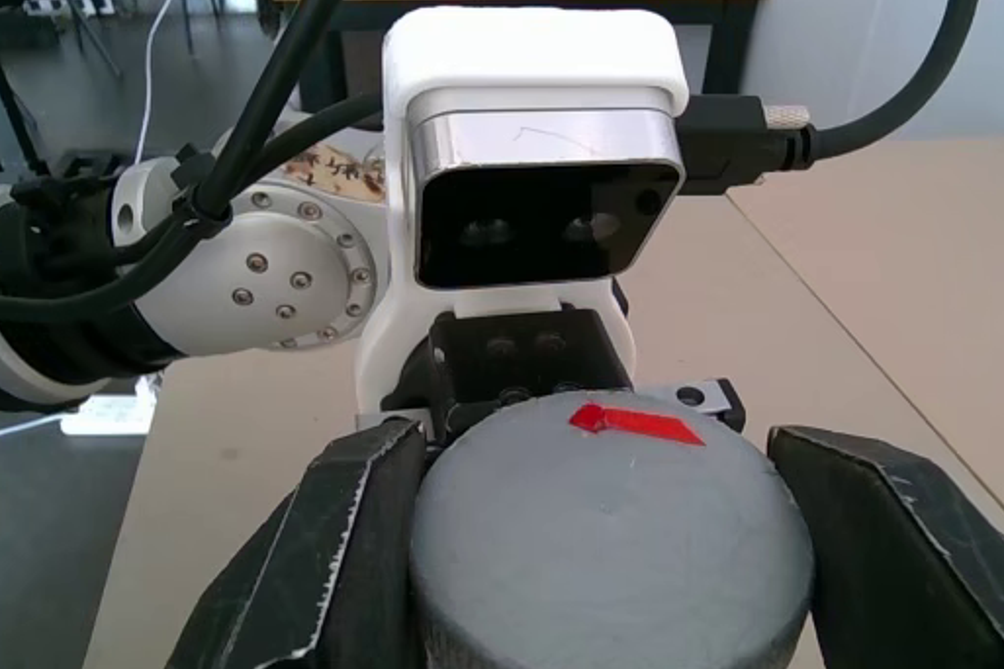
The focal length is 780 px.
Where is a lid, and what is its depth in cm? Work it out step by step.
Pixel: (609, 552)
Edge pixels: (413, 570), (811, 570)
Apparent size = 811 − 413 = 398 px
Actual size ≈ 4.3 cm
Distance = focal length × actual size / apparent size = 780 × 4.3 / 398 = 8.4 cm
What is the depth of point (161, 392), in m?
0.408
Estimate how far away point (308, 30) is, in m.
0.127
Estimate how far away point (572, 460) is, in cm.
9.5
